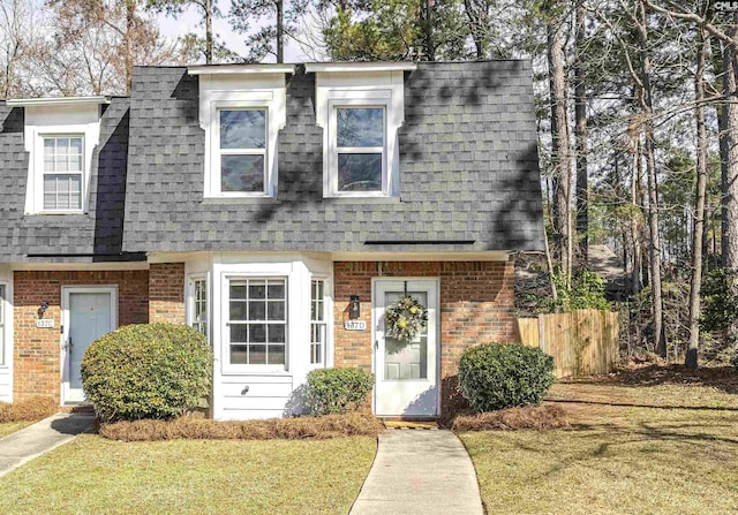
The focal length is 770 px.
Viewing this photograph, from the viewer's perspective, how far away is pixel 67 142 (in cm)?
1362

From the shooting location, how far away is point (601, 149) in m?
13.7

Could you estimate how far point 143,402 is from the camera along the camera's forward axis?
10742mm

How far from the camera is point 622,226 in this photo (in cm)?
2662

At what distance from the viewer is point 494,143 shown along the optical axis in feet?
40.3

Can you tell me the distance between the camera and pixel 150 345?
429 inches

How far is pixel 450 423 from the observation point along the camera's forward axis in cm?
1179

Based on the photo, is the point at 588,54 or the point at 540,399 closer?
the point at 540,399

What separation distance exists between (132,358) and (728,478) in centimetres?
763

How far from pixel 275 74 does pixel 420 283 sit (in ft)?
13.5

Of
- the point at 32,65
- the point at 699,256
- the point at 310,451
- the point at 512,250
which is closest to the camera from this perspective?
the point at 310,451

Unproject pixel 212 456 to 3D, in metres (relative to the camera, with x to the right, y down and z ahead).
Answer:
(-1.94, 2.48, 9.59)

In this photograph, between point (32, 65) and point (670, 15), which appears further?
point (32, 65)

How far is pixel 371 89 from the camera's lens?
1239cm

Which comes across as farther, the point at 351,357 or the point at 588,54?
the point at 588,54

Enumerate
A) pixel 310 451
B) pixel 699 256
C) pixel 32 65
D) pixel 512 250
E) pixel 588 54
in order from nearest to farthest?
pixel 310 451 < pixel 512 250 < pixel 699 256 < pixel 588 54 < pixel 32 65

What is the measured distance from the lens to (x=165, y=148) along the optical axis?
40.3ft

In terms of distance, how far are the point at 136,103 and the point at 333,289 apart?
4.42 metres

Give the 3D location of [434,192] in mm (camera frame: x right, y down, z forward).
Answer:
(1024, -1015, 12109)

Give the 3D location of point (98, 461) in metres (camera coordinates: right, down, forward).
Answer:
(-3.28, 2.47, 9.34)

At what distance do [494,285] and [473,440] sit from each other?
10.1ft

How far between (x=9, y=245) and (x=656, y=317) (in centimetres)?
1596

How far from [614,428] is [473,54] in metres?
16.2
